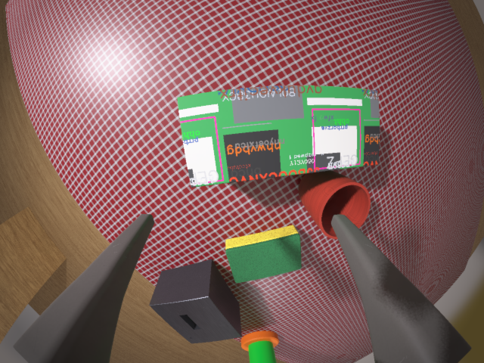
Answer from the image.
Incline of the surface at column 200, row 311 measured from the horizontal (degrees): 0 degrees
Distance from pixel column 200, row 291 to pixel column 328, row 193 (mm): 190 mm
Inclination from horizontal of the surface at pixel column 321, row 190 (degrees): 89 degrees
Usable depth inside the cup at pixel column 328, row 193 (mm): 70 mm
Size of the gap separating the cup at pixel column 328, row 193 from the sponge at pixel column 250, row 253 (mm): 30 mm
